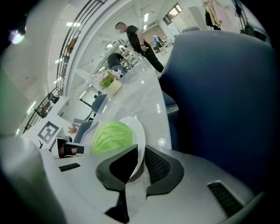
camera to the surface at column 154, row 95 distance pls
=> Roughly 0.167 m.
camera to the surface at column 104, row 105 distance pls
=> Roughly 0.559 m.
camera to the surface at column 116, row 102 distance pls
=> Roughly 0.340 m.
camera to the surface at column 151, row 71 distance pls
=> Roughly 0.280 m.
camera to the surface at column 157, row 108 distance pls
=> Roughly 0.139 m.
